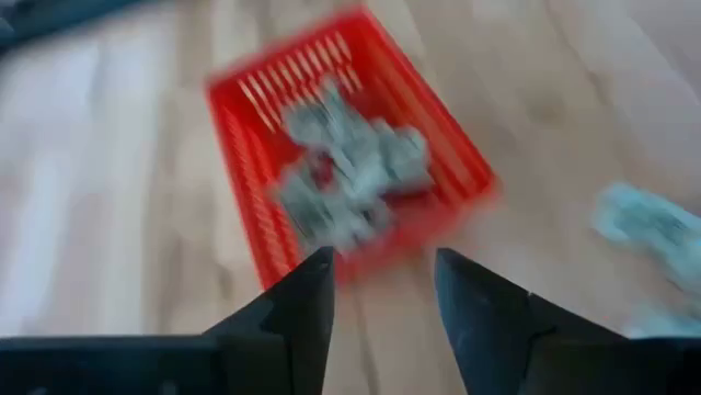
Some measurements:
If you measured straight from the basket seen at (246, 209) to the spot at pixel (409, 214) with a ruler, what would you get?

About 9.3 cm apart.

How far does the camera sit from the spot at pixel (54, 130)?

Estimated at 32.3 cm.

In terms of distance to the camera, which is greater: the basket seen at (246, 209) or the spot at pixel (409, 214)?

It's the spot at pixel (409, 214).

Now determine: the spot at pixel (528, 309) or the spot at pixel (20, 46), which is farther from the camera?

The spot at pixel (20, 46) is farther.

